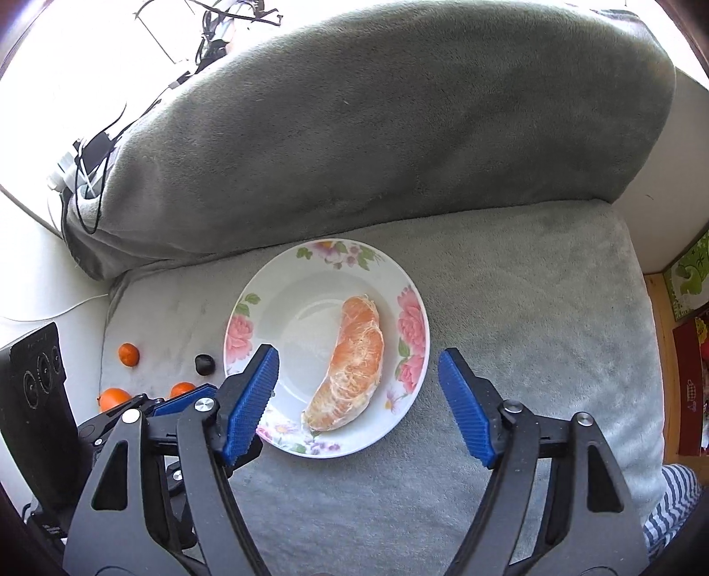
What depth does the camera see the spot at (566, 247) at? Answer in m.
0.193 meters
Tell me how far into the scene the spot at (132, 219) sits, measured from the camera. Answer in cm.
21.6 centimeters
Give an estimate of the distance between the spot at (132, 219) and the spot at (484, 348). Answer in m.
0.363 meters
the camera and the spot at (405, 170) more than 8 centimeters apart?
Yes
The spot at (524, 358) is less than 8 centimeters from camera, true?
No
